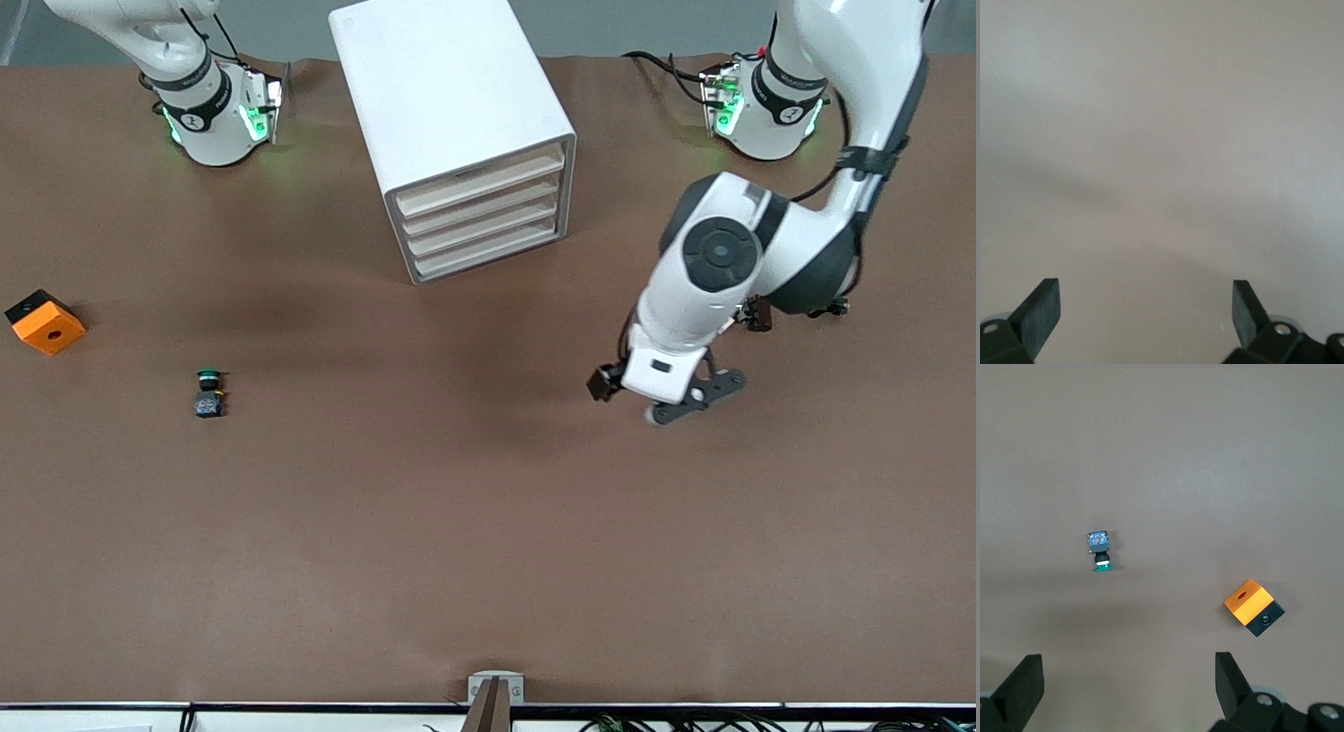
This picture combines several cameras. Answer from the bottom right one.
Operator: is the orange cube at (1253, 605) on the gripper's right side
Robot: Yes.
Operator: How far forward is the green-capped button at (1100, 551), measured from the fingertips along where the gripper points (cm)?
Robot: 41.6cm.
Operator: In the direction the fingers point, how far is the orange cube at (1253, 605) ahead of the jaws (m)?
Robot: 0.356m.
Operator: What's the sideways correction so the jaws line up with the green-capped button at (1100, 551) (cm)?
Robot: Left 7.8cm.
